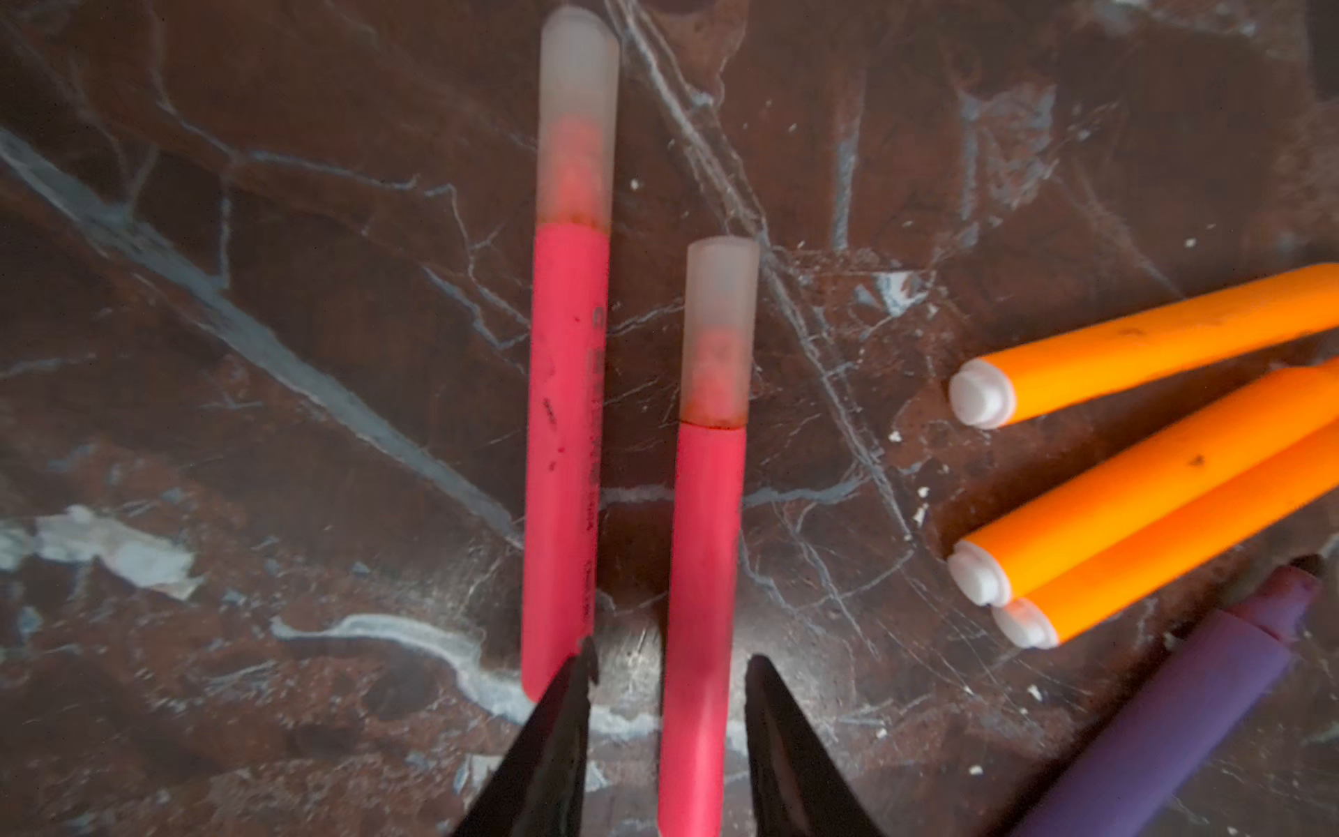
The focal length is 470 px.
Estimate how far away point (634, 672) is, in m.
0.116
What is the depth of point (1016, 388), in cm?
10.1
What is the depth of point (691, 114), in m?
0.103
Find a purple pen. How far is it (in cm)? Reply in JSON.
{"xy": [1192, 702], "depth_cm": 12.0}
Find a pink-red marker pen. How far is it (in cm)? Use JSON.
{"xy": [722, 259], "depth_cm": 9.6}
